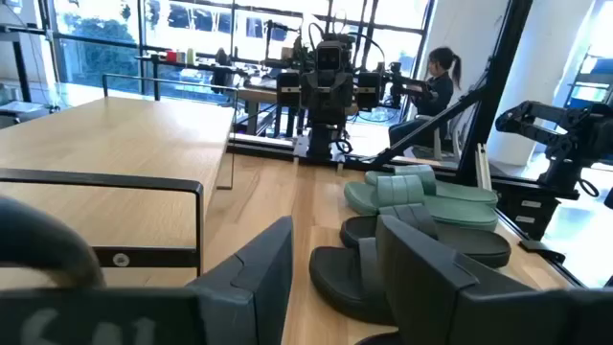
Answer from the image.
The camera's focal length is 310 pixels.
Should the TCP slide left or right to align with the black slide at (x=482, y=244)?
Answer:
Right, no doubt.
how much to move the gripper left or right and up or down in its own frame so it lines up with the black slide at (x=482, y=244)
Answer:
It's 241mm to the right and 191mm down.
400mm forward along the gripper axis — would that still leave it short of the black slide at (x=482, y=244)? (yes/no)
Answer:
No.
